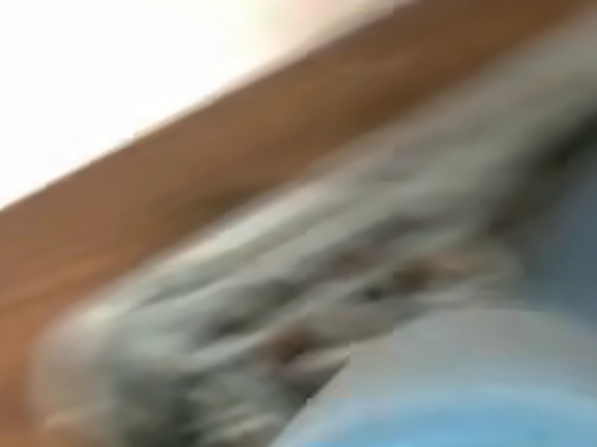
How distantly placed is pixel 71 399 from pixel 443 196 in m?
0.18

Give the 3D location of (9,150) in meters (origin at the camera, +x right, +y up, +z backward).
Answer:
(-0.135, 0.033, -0.465)

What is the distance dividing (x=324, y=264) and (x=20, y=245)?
0.599 ft

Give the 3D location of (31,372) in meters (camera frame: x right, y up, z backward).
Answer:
(-0.133, -0.077, -0.477)

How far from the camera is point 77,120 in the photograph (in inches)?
18.23

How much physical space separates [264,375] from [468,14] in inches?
8.46

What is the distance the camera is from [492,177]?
1.293 ft

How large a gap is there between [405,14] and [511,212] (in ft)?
0.44

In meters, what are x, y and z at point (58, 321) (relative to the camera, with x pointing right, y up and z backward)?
(-0.120, -0.052, -0.481)

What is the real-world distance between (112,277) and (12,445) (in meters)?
0.10

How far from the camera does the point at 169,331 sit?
384mm

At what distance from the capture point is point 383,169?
1.192 ft

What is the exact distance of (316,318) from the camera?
41.7cm

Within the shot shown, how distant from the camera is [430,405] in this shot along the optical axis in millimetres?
69

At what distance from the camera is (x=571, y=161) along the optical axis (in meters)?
0.39

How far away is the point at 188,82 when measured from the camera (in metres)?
0.47

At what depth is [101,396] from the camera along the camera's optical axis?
14.53 inches

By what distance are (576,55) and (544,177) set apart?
0.183 ft
